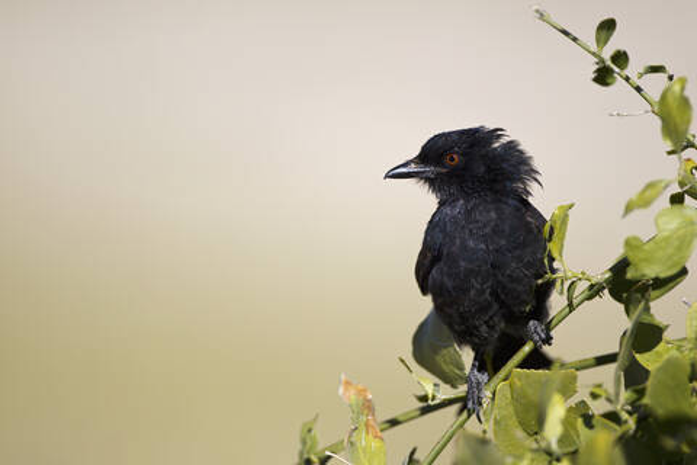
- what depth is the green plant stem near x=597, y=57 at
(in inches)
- 14.8 in or so.
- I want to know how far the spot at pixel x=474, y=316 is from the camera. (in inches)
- 25.2 in.
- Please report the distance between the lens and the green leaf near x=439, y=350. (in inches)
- Maybe 17.9 in.
